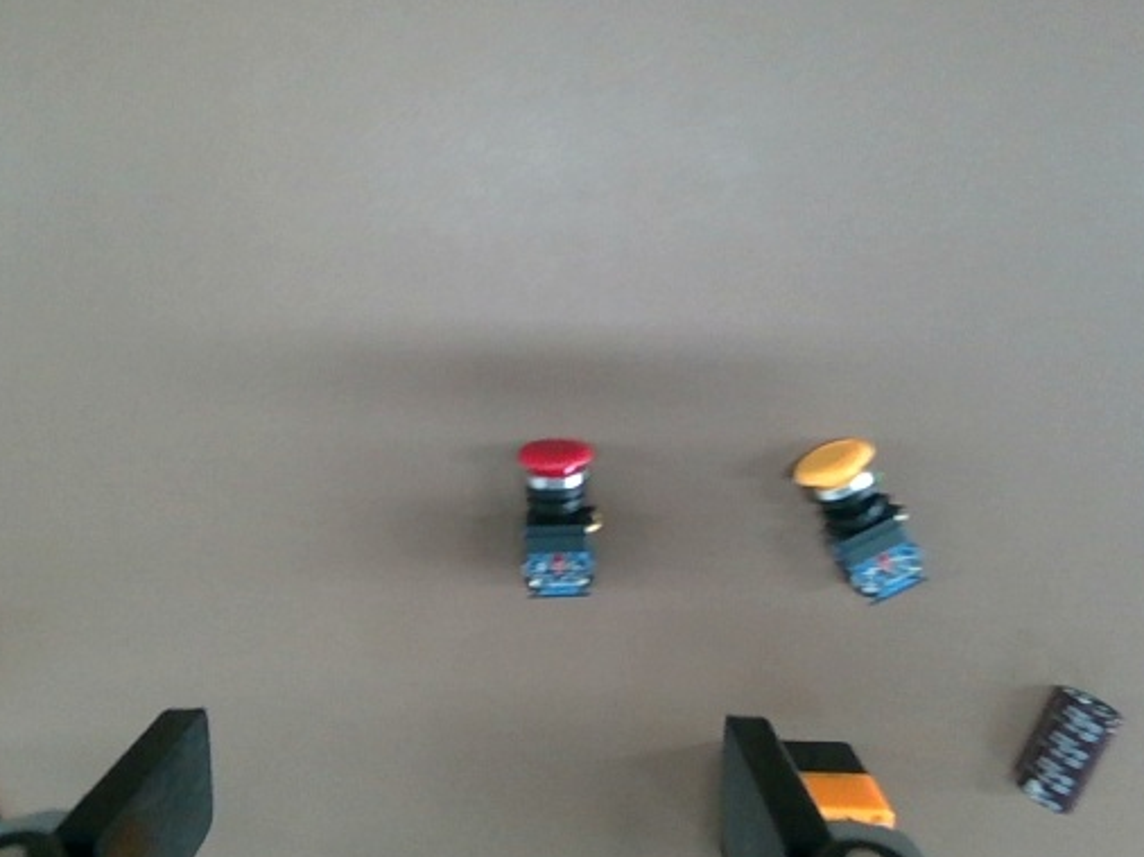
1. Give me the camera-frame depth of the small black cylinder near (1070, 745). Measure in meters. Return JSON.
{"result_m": 0.464}
